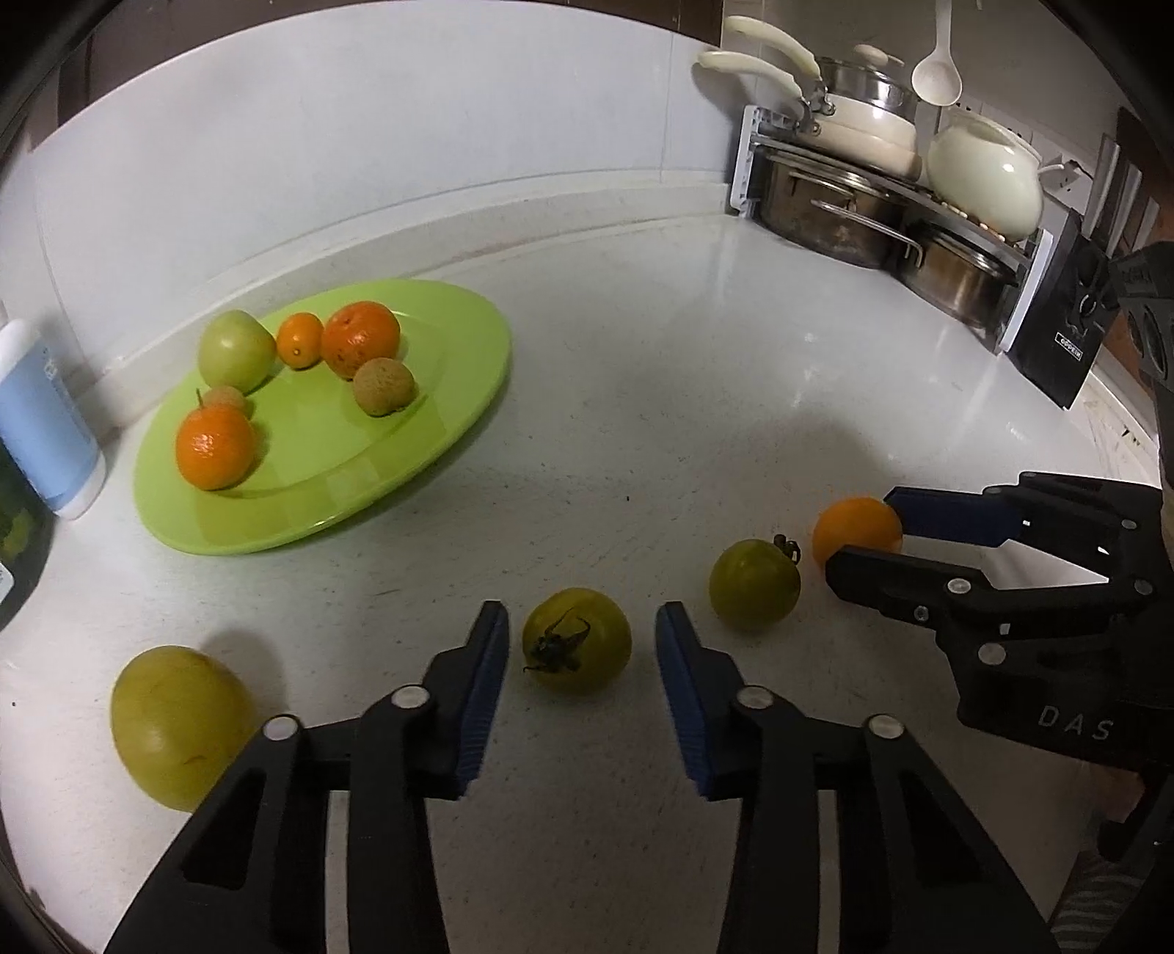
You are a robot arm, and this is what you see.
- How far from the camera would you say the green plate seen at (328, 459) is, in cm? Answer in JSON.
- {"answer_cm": 17.5}
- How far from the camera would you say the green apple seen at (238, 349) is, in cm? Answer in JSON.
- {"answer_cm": 18.2}
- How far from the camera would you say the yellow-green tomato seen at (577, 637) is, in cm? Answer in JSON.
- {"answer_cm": 10.7}
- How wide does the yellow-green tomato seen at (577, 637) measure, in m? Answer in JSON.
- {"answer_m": 0.028}
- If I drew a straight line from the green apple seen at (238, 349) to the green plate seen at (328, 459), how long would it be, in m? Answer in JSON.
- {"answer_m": 0.098}
